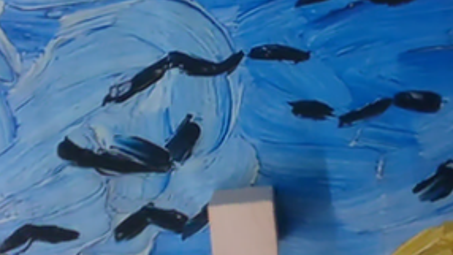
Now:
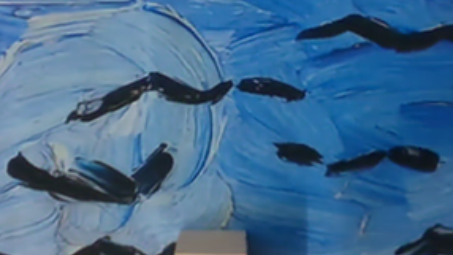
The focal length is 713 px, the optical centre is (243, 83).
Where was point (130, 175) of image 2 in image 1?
[164, 145]
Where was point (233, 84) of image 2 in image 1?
[244, 54]
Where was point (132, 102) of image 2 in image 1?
[157, 80]
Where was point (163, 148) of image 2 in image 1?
[190, 118]
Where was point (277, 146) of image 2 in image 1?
[292, 105]
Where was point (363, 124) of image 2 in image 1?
[366, 75]
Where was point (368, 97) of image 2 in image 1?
[367, 50]
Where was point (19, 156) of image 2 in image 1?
[66, 139]
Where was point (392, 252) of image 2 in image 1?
[409, 190]
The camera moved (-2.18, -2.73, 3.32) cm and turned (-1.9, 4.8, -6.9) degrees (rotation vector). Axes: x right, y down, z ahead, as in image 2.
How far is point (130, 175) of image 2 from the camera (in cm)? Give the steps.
Same point in image 1: (164, 145)
Lens distortion: small
With the camera's turn undone = (164, 145) rotated by (1.9, -4.8, 6.9) degrees = (98, 108)
Disparity in y = 108 - 175 = -67 px
Pixels from centre = 108 - 83 = 25 px
Depth = (focal length * move down - pixels from centre * move ahead) / disparity = (713 * (-2.73) - 25 * 3.32) / (-67) = (-1946.49 - 83) / (-67) = -2029.49 / (-67) = 30.3 cm
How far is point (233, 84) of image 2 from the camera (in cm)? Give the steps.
Same point in image 1: (244, 54)
Lens distortion: small
With the camera's turn undone = (244, 54) rotated by (1.9, -4.8, 6.9) degrees = (189, 27)
Disparity in y = 27 - 84 = -57 px
Pixels from centre = 27 - 83 = -56 px
Depth = (focal length * move down - pixels from centre * move ahead) / disparity = (713 * (-2.73) - (-56) * 3.32) / (-57) = (-1946.49 - (-185.92)) / (-57) = -1760.57 / (-57) = 30.9 cm
